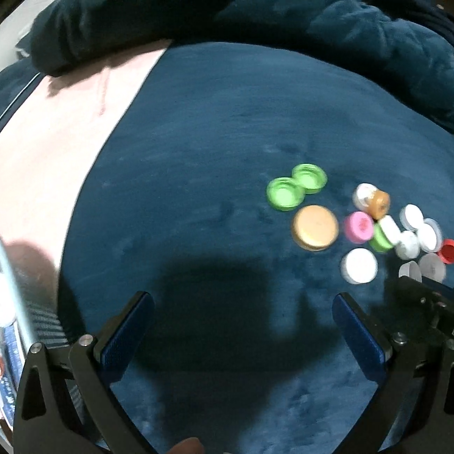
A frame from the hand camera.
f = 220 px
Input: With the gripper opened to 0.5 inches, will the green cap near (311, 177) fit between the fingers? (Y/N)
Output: N
